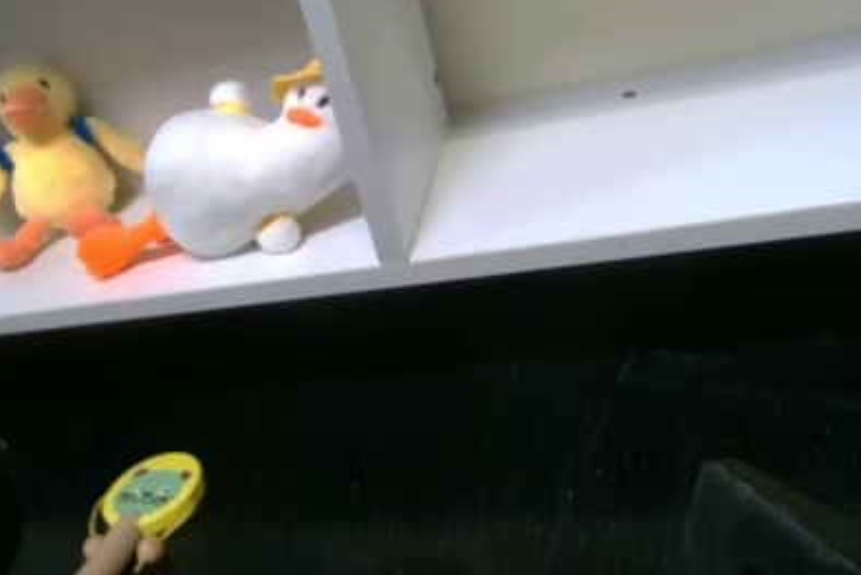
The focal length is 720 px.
**Question:** If a reach ended at the white goose plush instead of the yellow plush duck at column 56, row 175, which way must the arm go to fix it, right or left?
**Answer:** Left.

**Question:** Suppose the white goose plush is pushed on its right side, camera view. Does it slide toward the yellow plush duck?
**Answer:** Yes.

